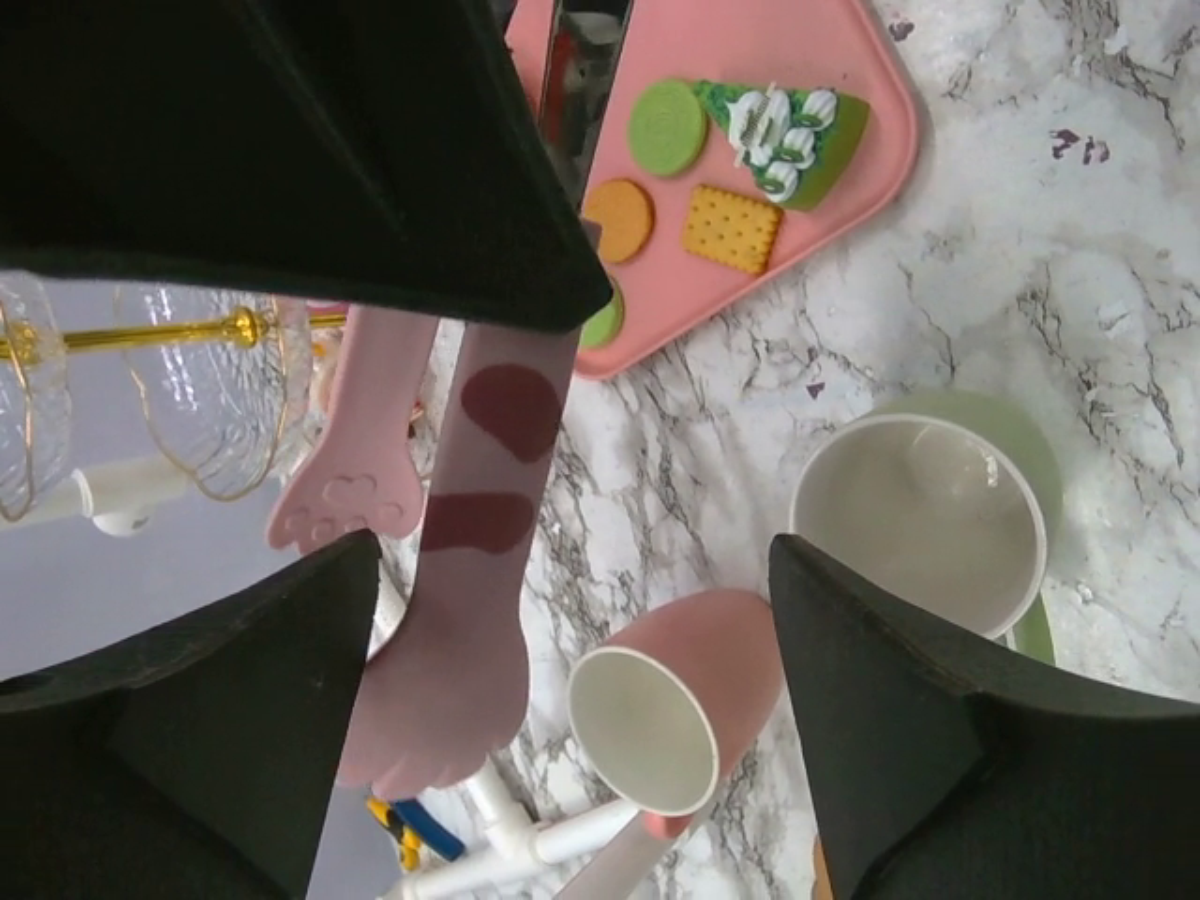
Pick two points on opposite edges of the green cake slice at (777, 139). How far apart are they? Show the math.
Physical size ≈ 4.3 cm
Opposite edges: (774, 201), (781, 89)
Apparent size = √((781 - 774)² + (201 - 89)²) = 112 px
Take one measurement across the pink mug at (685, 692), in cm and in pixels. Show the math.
Physical size ≈ 7.5 cm
Opposite edges: (626, 626), (741, 755)
Apparent size = √((741 - 626)² + (755 - 626)²) = 173 px
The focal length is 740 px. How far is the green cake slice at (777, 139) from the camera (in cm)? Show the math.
Distance from the camera = focal length · physical size / apparent size = 740 · 4.3 / 112 = 28.4 cm
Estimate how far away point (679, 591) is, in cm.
42.8
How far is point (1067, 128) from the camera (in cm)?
27.0
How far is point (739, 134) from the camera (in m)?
0.303
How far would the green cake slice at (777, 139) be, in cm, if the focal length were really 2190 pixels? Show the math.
Distance from the camera = focal length · physical size / apparent size = 2190 · 4.3 / 112 = 84.1 cm
